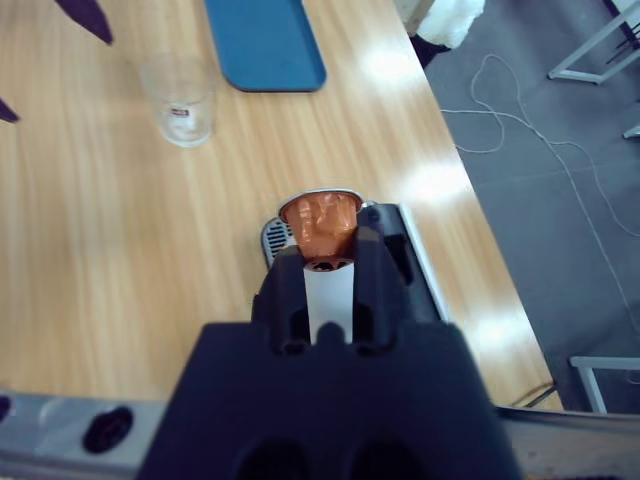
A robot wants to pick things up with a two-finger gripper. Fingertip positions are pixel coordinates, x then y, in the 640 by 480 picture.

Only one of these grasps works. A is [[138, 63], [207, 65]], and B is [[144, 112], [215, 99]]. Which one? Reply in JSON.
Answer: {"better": "B", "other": "slips"}

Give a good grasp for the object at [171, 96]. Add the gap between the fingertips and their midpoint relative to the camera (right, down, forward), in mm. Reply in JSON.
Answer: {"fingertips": [[142, 106], [217, 103]], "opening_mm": 90, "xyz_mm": [-188, -192, 379]}

